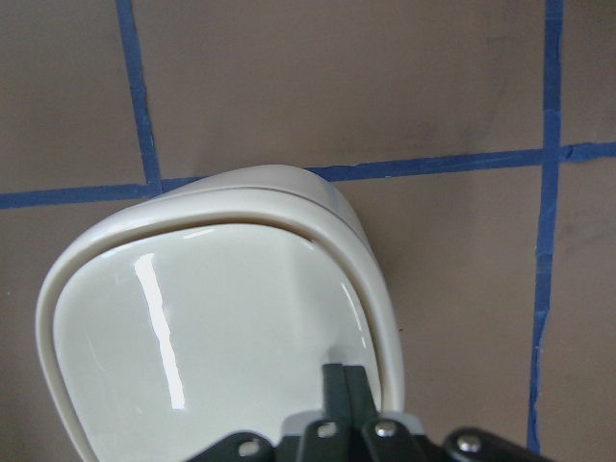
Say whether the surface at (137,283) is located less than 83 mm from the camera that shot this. no
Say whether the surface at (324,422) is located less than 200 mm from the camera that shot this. yes
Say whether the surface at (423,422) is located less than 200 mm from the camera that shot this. no
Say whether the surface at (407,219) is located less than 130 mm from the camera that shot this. no
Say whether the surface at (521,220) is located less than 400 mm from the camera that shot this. yes
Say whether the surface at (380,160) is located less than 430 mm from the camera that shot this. yes
